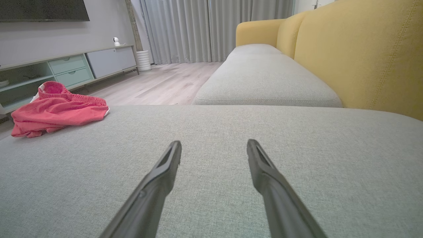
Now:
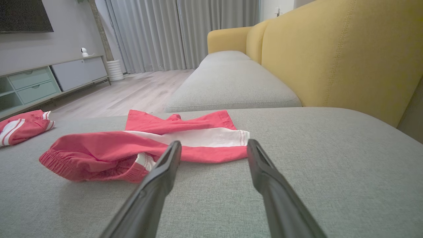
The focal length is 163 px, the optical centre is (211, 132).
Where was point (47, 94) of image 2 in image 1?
[82, 80]
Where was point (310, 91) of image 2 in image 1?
[355, 91]
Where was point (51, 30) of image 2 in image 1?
[88, 19]
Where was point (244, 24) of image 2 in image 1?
[275, 16]
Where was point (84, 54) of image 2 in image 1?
[116, 43]
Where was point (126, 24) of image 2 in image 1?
[156, 15]
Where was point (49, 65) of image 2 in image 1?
[85, 53]
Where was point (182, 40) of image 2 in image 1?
[210, 32]
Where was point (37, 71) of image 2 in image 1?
[73, 58]
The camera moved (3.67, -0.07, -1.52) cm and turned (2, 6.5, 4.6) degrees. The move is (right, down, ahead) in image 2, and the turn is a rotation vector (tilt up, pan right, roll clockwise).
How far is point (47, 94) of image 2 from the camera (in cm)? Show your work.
In image 1: (82, 80)
Lens distortion: too large to triangulate
Estimated depth ~ 180.2 cm
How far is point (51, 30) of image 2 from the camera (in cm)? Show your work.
In image 1: (88, 19)
Lens distortion: too large to triangulate
Estimated depth ~ 206.0 cm
